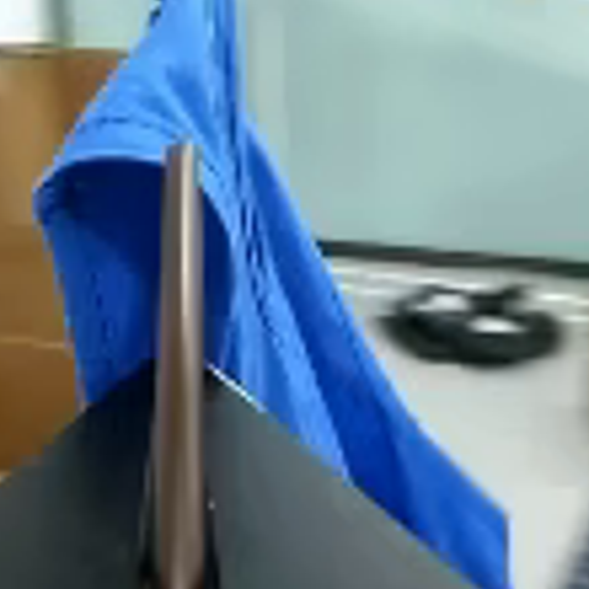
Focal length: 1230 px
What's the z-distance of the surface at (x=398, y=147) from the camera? 3.32 metres
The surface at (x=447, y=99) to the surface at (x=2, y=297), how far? 1.74 metres
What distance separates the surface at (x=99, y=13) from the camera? 3.08 metres
